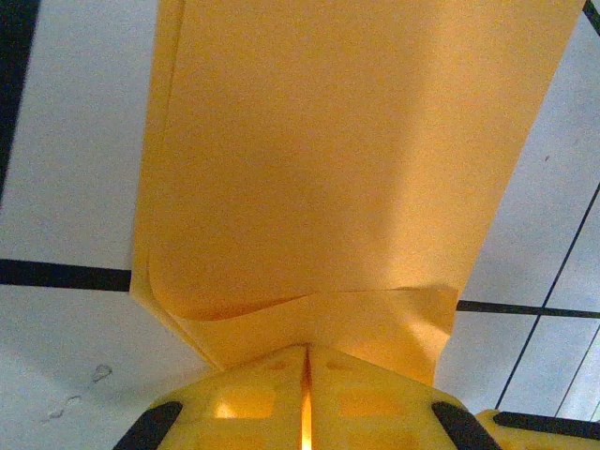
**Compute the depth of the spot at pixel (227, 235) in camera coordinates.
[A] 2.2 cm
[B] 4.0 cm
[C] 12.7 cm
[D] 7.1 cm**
D

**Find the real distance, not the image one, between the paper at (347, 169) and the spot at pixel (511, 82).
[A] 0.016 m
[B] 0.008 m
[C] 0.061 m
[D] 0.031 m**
C

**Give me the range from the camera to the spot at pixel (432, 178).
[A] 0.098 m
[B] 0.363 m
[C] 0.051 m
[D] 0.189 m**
A

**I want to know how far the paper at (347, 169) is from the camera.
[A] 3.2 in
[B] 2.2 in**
A

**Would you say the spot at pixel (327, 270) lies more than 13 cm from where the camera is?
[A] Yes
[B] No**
B

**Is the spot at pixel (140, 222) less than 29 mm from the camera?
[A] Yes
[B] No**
B

